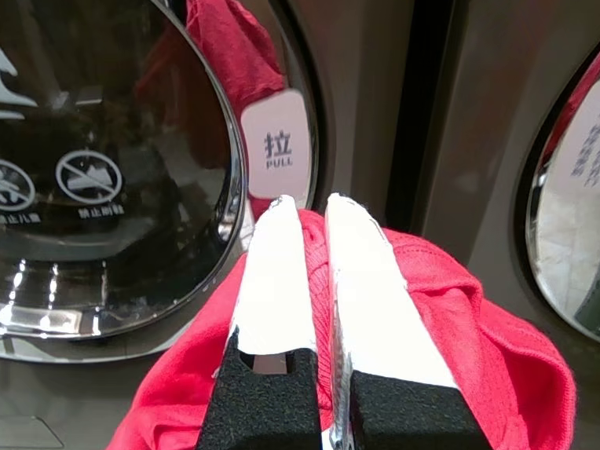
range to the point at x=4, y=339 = 55.3 cm
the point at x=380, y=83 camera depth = 40.8 cm
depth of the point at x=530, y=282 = 51.4 cm
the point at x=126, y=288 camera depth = 54.2 cm
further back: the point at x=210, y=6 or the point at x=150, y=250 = the point at x=150, y=250
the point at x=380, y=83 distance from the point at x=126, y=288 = 33.6 cm
